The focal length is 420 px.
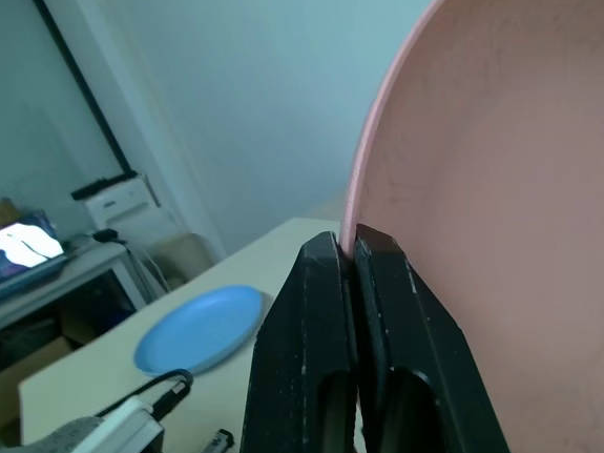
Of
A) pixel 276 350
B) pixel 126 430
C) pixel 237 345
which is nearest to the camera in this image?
pixel 276 350

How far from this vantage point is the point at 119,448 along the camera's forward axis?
0.718 feet

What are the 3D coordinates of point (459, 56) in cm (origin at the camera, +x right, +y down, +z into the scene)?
(4.3, -4.6, 11.0)

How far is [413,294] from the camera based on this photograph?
0.069m

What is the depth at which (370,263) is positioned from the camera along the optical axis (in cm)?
7.5

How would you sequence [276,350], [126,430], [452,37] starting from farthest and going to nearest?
[126,430] > [452,37] > [276,350]

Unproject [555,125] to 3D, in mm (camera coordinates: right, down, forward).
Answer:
(83, -33, 134)

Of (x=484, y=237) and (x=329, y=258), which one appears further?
(x=484, y=237)

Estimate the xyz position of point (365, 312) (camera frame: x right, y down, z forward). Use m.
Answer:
(0.011, 0.015, 0.071)

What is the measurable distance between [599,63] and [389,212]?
9.9cm

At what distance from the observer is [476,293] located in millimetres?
121

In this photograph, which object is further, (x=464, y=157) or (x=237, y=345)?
(x=237, y=345)

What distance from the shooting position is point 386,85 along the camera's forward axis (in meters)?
0.084

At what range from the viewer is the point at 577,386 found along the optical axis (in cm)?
13.8

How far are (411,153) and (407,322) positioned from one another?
0.057m

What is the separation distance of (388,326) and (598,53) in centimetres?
13.3

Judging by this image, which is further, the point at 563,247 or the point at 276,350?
the point at 563,247

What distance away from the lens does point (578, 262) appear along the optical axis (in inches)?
5.41

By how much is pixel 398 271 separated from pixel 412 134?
0.049 metres

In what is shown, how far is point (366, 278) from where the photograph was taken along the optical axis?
7.5 centimetres

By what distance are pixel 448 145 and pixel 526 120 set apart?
0.034 m

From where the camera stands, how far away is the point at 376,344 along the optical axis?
0.214 feet
